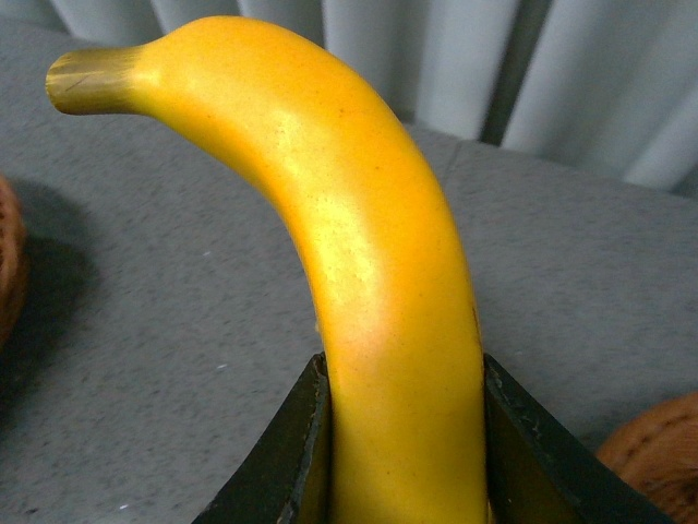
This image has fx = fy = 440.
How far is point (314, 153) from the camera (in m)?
0.085
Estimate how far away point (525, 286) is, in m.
0.318
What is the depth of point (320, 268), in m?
0.085
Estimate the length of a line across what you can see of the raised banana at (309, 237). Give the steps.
Physical size: about 12.0 cm
Opposite edges: (172, 32), (486, 501)
Apparent size = sqrt((486 - 172)^2 + (501 - 32)^2) = 564 px
